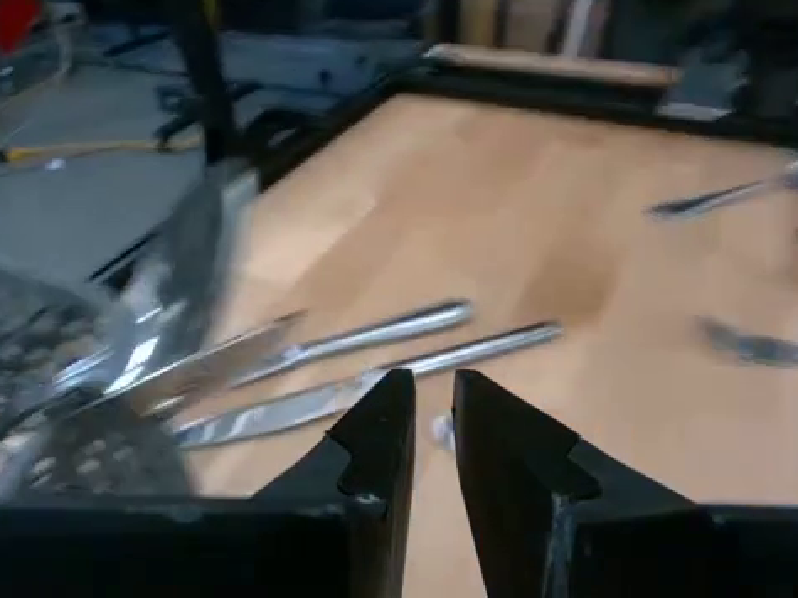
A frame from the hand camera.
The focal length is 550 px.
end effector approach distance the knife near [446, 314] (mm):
219
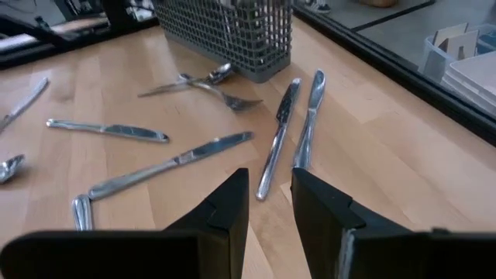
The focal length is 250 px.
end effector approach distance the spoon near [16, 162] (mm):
202
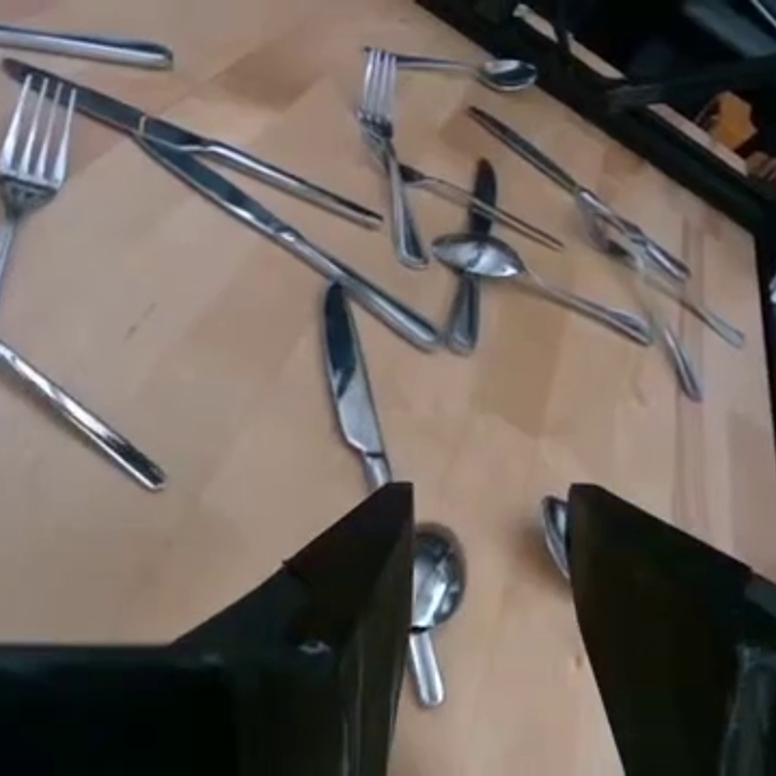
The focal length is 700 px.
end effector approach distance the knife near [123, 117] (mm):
323
